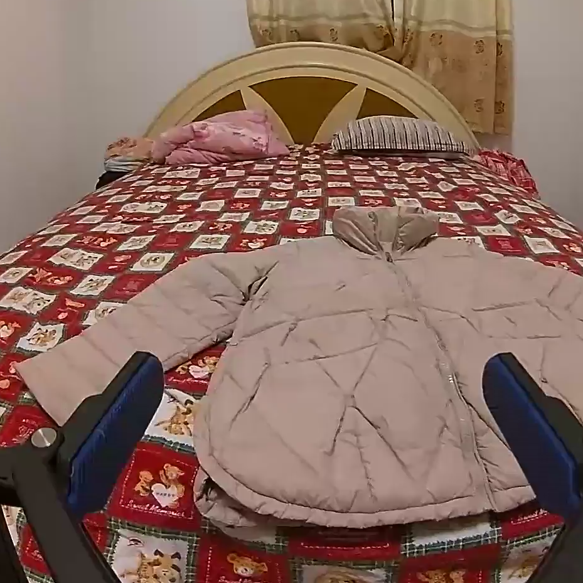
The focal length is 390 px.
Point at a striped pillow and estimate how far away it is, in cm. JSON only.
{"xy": [388, 134], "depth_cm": 157.2}
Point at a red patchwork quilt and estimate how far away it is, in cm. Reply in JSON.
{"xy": [58, 285], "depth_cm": 59.5}
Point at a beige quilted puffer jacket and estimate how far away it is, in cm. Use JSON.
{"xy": [343, 409], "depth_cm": 31.6}
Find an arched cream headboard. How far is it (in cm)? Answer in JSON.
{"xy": [312, 86], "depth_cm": 178.8}
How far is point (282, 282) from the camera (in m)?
0.535
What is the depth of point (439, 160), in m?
1.570
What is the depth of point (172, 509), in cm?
25.5
